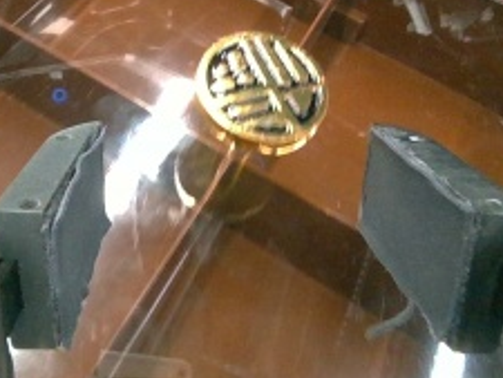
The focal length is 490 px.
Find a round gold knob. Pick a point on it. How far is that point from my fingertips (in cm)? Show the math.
Where the fingertips would meet: at (233, 164), depth ≈ 11.4 cm
Round gold knob: at (262, 90), depth ≈ 12.4 cm
Ahead = object depth - fingertip depth = 12.4 - 11.4 = 1.0 cm
Right of the fingertips ≈ 0.8 cm
Down from the fingertips ≈ -1.8 cm
Straight-line distance = √(ahead² + right² + down²) = √(1.0² + 0.8² + (-1.8)²) = 2.2 cm
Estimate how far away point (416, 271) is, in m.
0.084
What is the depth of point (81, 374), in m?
0.164
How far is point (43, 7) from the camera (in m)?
0.238
